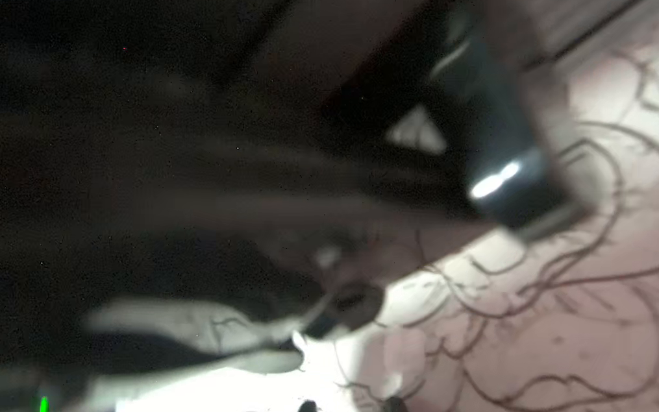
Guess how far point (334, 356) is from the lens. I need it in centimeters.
11.3 centimeters.
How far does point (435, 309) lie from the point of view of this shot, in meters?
0.093 meters.
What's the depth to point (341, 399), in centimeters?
11.2 centimeters.
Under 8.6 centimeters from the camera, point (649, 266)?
Yes.
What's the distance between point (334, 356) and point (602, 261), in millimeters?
66 millimeters.
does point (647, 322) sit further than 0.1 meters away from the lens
No.
